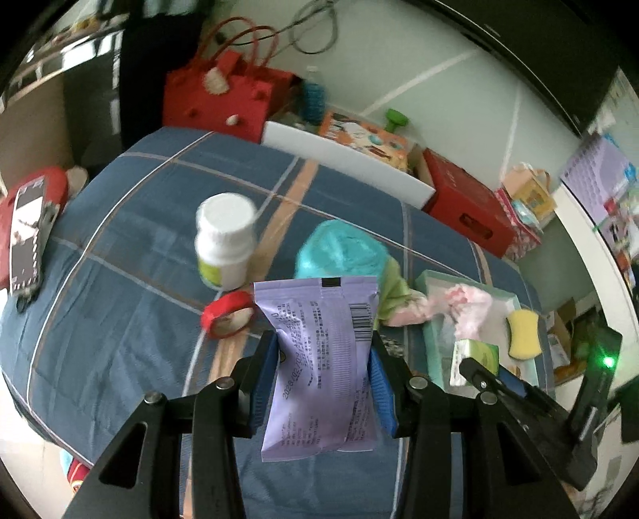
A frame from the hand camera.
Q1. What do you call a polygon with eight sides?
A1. A polygon with eight sides is called an octagon.

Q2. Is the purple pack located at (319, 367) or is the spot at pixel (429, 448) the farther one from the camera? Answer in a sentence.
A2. The purple pack located at (319, 367) is farther.

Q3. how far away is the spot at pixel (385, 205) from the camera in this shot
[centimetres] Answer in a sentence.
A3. I'd estimate 46.3 centimeters.

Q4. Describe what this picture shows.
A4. A black gripper holds a pale purple packet over a table with a dark blue checked cloth, with a white bottle, a red roll of tape, a tray of items, a red bag and some boxes around it.

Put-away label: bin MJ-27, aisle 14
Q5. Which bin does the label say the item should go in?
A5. The label says it should go in bin MJ-27.

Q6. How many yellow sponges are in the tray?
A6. One sponge

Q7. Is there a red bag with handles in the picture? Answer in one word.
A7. Yes

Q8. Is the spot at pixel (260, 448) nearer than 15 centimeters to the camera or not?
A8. No

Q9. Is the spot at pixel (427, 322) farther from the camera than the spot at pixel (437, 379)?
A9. Yes

